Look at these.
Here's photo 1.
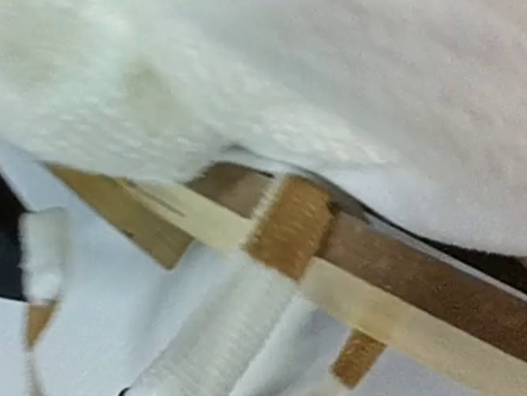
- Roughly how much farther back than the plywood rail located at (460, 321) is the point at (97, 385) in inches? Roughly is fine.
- 4 in
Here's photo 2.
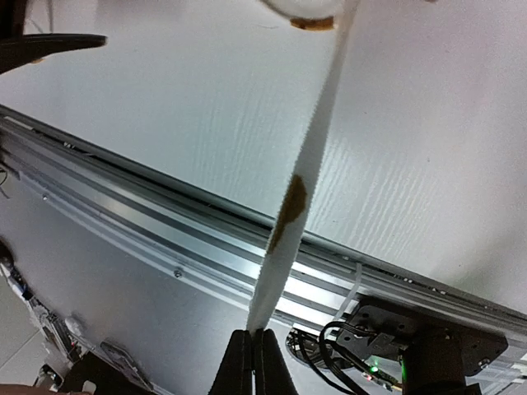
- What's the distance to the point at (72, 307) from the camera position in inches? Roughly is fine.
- 19 in
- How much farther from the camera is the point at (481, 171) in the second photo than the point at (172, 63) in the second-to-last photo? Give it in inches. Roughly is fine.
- 3 in
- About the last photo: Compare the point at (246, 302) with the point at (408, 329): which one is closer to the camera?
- The point at (408, 329)
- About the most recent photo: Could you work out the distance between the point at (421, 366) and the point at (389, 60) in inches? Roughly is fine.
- 10 in
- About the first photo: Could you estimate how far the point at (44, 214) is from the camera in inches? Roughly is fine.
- 5 in
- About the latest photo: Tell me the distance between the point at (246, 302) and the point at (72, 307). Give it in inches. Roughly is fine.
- 18 in
